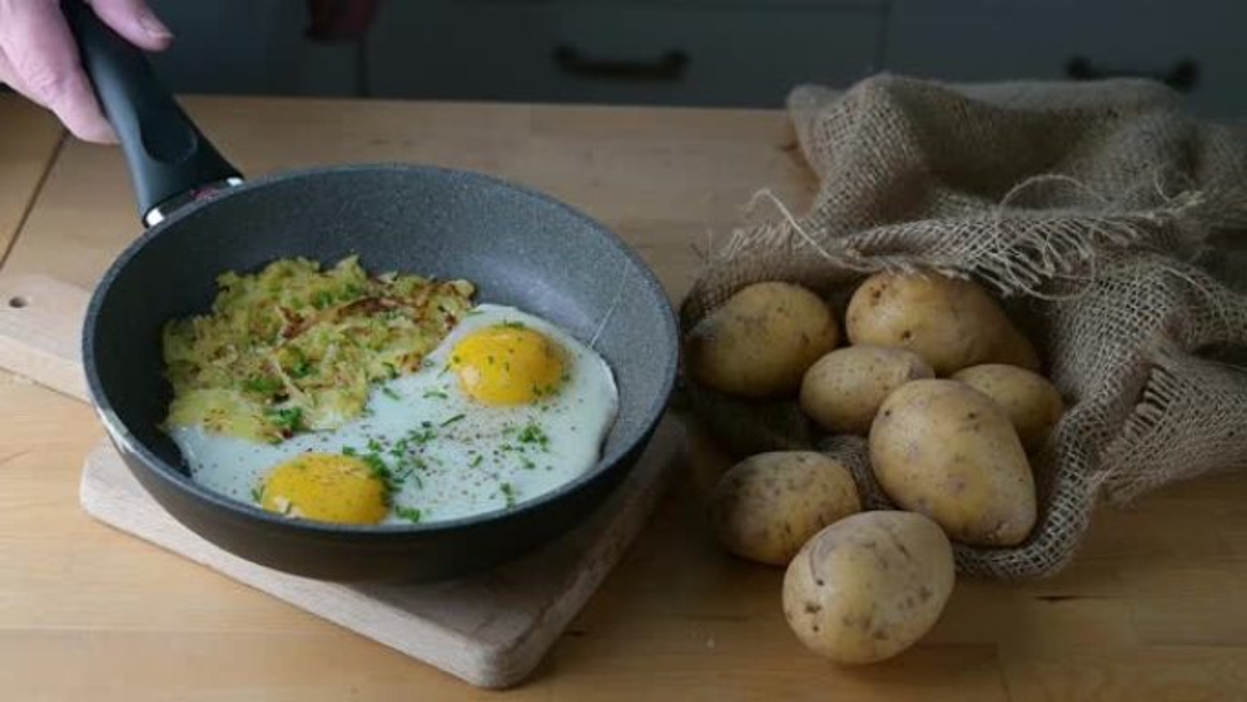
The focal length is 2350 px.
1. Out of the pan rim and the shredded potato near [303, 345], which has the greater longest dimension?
pan rim
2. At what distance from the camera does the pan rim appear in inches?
36.1
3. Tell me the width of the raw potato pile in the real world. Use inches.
6.0
